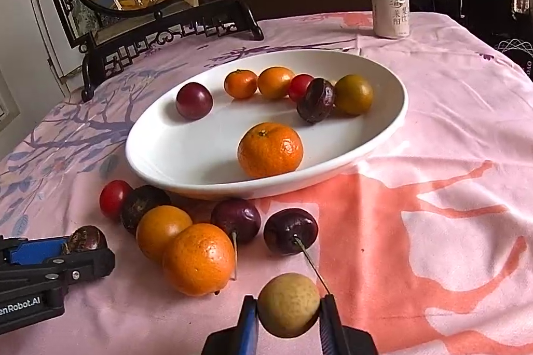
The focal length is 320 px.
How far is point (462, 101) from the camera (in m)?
0.278
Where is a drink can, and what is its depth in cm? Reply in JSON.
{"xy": [392, 6], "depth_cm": 41.8}
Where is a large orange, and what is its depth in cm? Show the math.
Pixel: (270, 149)
Edges: (237, 155), (302, 143)
Size in pixels = sqrt((302 - 237)**2 + (155 - 143)**2) = 66 px
Real size ~ 4.5 cm
Depth = focal length * real size / size in pixels = 320 * 4.5 / 66 = 21.8 cm
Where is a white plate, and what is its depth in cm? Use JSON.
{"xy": [181, 156], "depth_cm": 27.4}
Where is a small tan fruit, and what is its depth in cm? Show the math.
Pixel: (288, 301)
Edges: (289, 273), (289, 338)
Size in pixels = 338 - 273 = 65 px
Real size ~ 2.4 cm
Depth = focal length * real size / size in pixels = 320 * 2.4 / 65 = 11.8 cm
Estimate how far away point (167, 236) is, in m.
0.181
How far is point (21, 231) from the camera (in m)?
0.254
